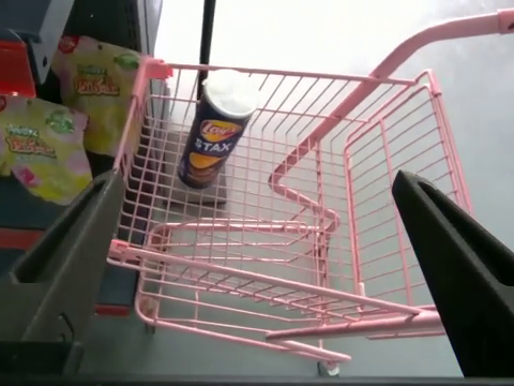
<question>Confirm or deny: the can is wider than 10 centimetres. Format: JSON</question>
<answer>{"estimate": false}</answer>
